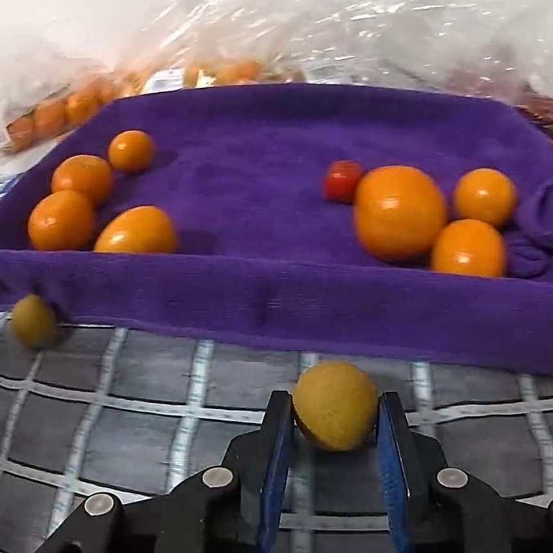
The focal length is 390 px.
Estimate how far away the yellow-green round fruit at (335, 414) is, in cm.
11.6
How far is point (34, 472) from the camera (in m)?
0.107
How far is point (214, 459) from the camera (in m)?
0.120
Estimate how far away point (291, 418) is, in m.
0.109
